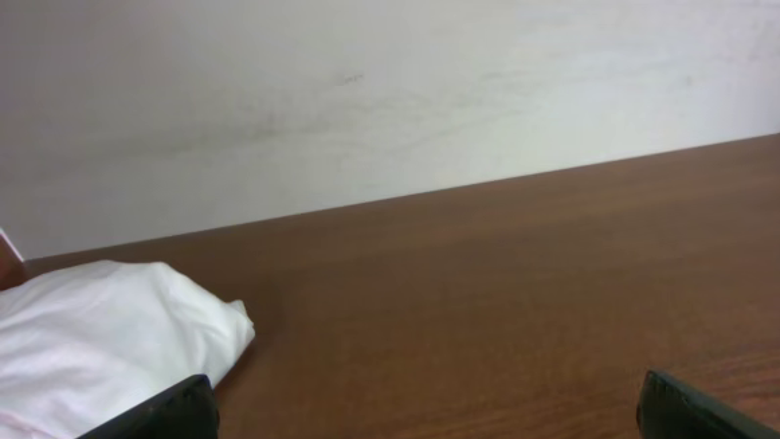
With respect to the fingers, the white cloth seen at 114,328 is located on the left.
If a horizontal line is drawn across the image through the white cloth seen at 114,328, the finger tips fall below it.
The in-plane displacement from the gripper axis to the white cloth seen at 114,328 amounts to 227 mm left and 119 mm down.
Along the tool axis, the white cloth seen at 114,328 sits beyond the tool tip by 180 mm.
